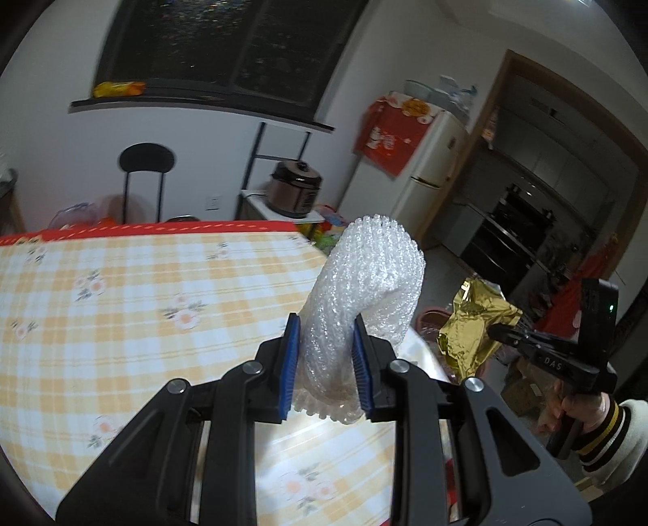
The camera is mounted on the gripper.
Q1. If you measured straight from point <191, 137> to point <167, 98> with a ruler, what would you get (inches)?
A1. 10.2 in

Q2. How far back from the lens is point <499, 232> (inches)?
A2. Somewhere near 104.6 in.

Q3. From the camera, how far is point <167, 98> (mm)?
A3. Roughly 795 mm.

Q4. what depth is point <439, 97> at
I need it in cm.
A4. Maybe 123.6 cm.

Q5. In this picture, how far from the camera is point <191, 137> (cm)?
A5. Close to 102.0 cm.

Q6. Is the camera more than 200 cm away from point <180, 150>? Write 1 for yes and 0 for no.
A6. 0

